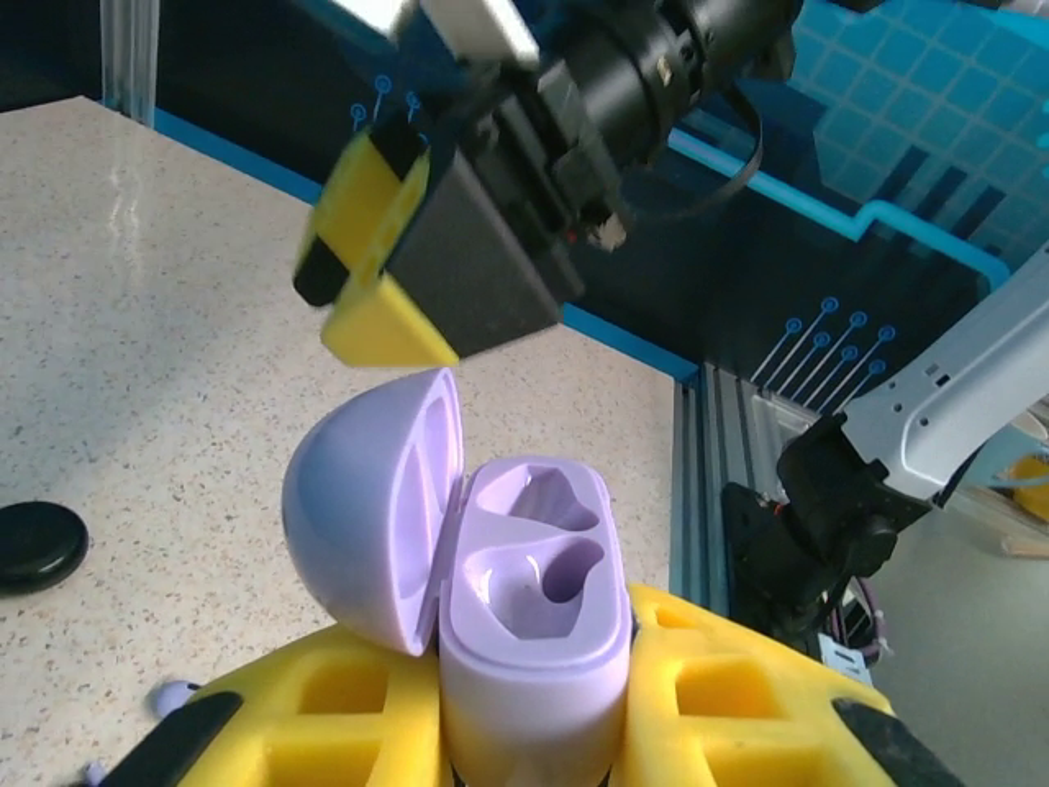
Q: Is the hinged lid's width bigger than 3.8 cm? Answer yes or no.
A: No
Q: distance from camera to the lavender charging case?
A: 7.0 cm or so.
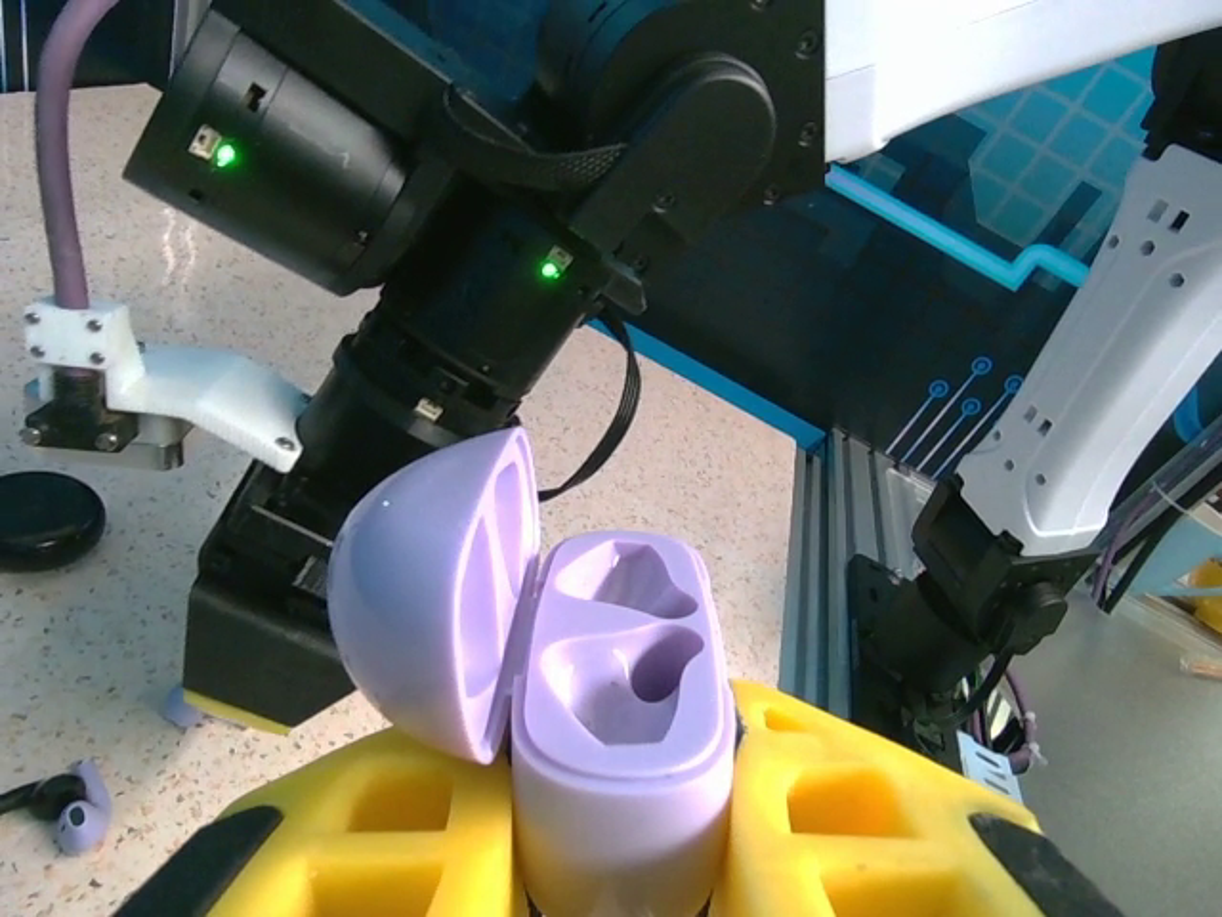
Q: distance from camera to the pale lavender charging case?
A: 7.1 cm or so.
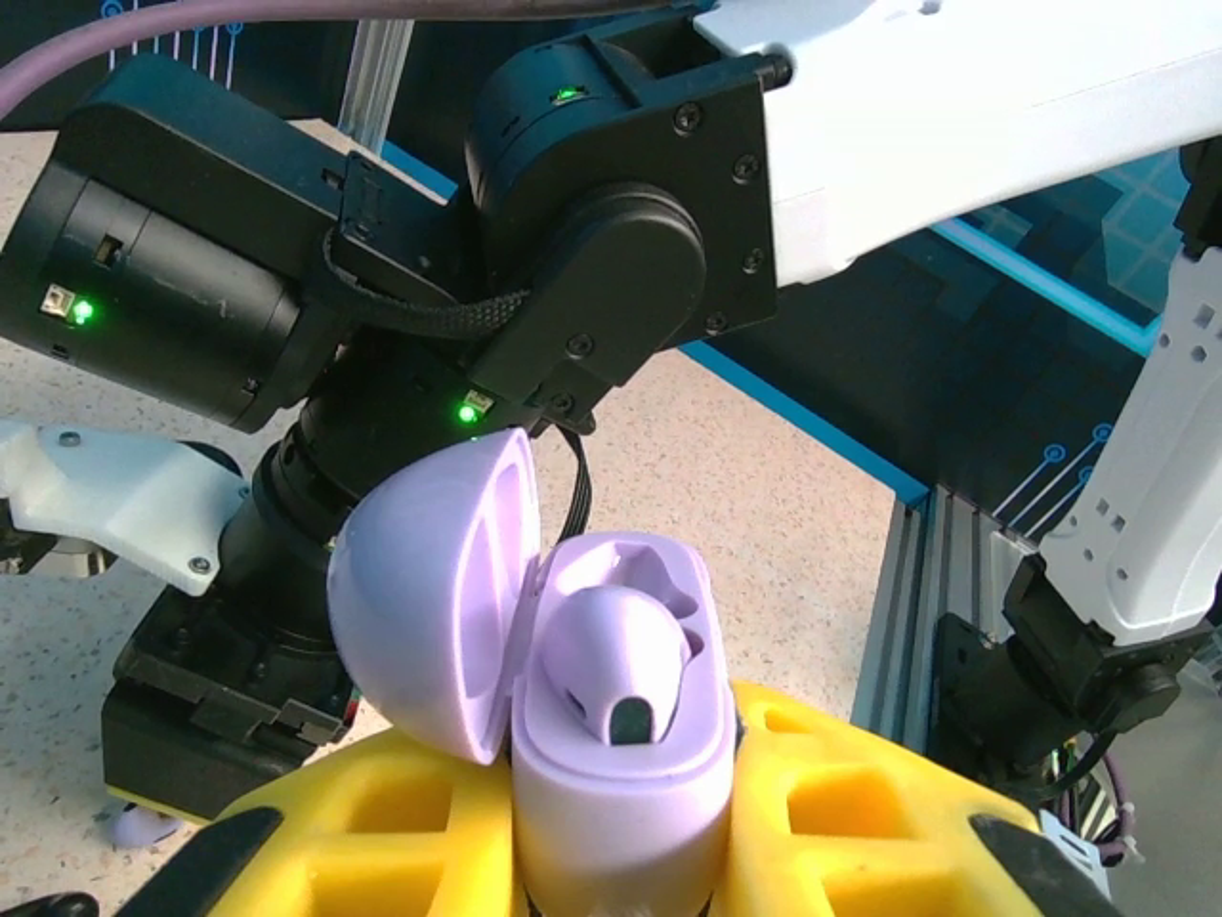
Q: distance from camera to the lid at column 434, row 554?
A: 6.3 cm or so.
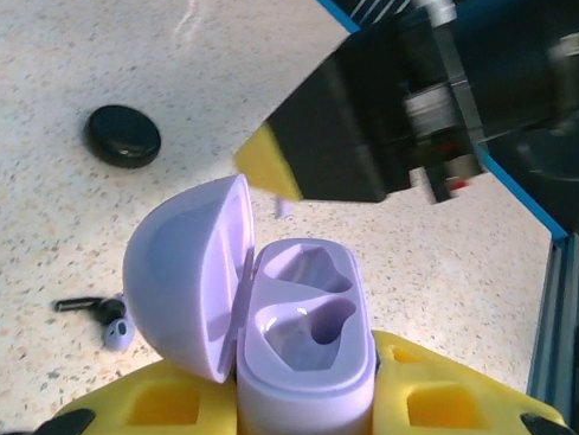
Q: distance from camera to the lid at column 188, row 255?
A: 6.5 cm or so.
